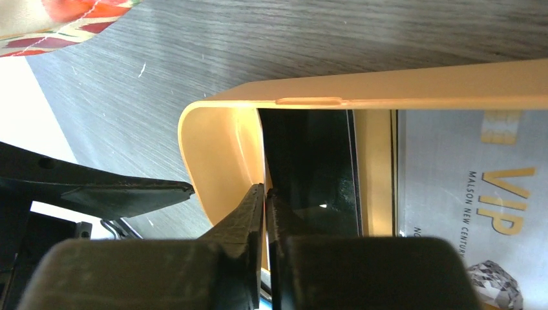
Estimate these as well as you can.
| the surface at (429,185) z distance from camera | 109 millimeters |
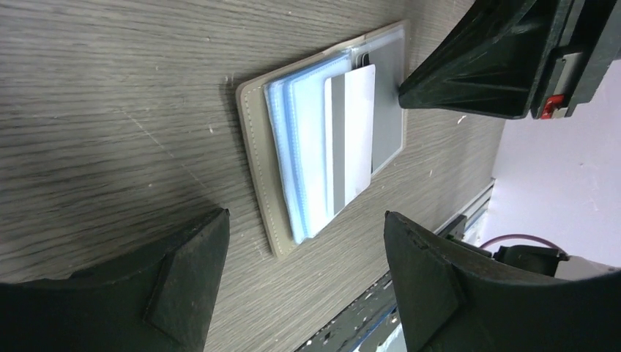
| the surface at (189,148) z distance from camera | 128 millimeters |
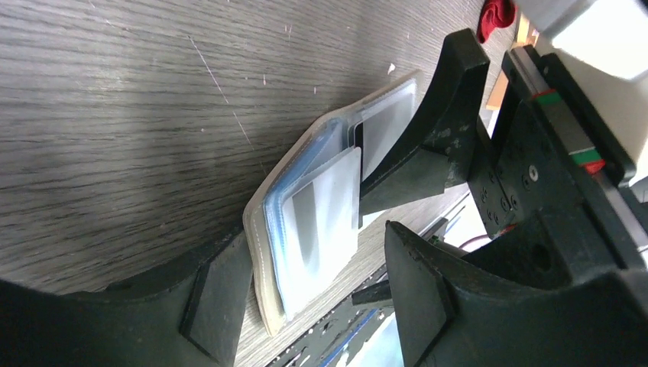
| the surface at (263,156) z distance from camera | 144 millimeters |
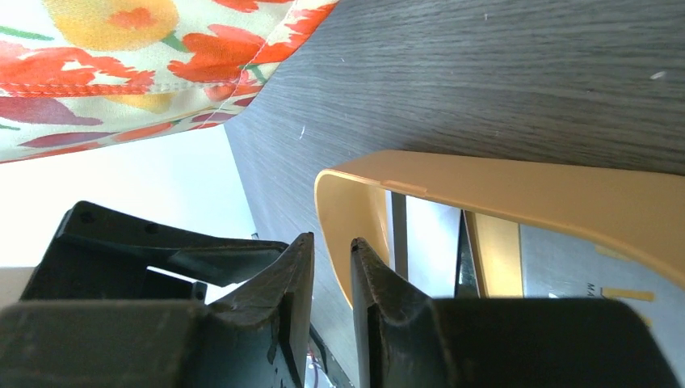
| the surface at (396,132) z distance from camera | 186 millimeters |
